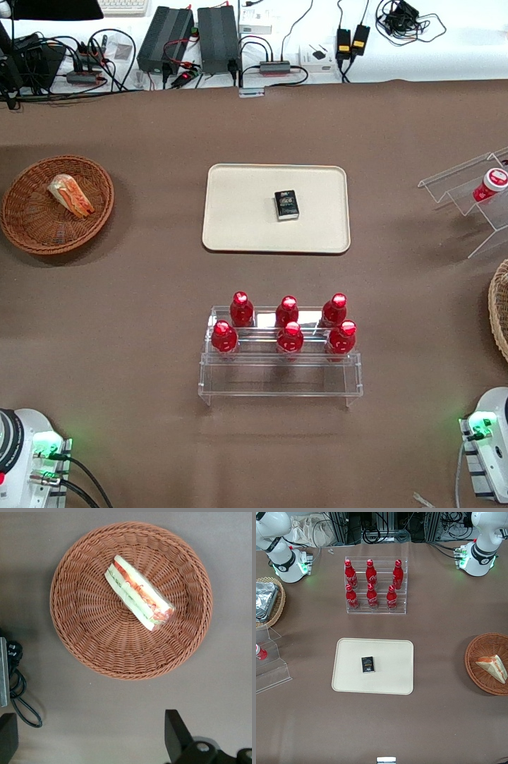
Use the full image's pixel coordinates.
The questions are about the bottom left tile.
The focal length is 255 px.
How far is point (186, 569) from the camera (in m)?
0.45
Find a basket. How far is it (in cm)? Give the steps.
Position in the image: (80, 606)
Opposite edges: (50, 601), (212, 601)
Apparent span = 212 − 50 = 162 px
True span ≈ 29.2 cm
Depth = focal length × true span ÷ apparent span = 255 × 29.2 ÷ 162 = 46.0 cm
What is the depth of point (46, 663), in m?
0.57
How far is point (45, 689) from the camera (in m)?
0.60
